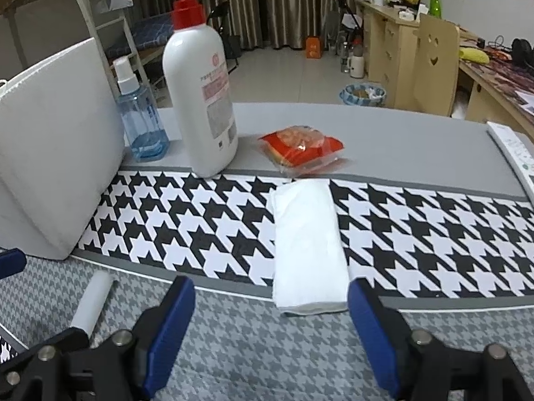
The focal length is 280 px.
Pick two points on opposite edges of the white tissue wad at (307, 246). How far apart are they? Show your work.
Physical span ≈ 4.6 cm
Edges: (275, 247), (341, 245)
Span in pixels = √((341 - 275)² + (247 - 245)²) = 66 px
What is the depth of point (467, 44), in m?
0.758
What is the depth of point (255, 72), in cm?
260.4
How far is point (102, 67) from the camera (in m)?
0.242
